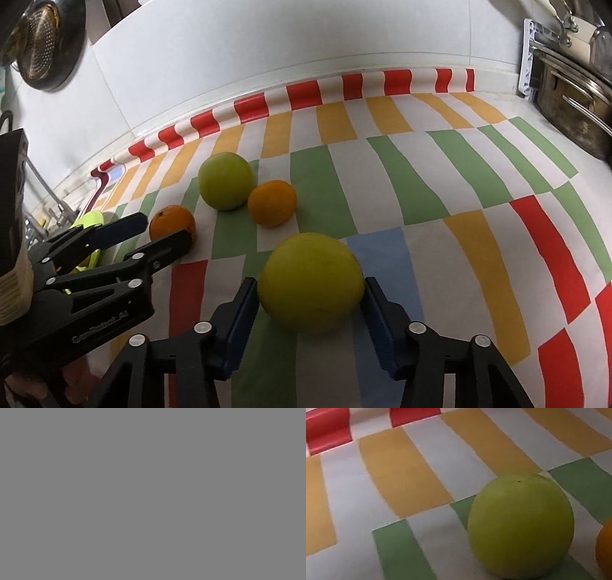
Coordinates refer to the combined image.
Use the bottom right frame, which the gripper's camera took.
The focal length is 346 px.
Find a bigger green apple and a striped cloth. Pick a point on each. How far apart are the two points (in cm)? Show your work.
Bigger green apple: at (520, 525), depth ≈ 14.3 cm
Striped cloth: at (307, 516), depth ≈ 20.2 cm
Offset across the image ≈ 12.5 cm
Depth offset = 20.2 − 14.3 = 5.9 cm
Total distance = √(offset across the image² + depth offset²) = √(12.5² + 5.9²) = 13.8 cm
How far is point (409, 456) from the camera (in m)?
0.24
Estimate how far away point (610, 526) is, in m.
0.15
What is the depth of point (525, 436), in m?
0.25
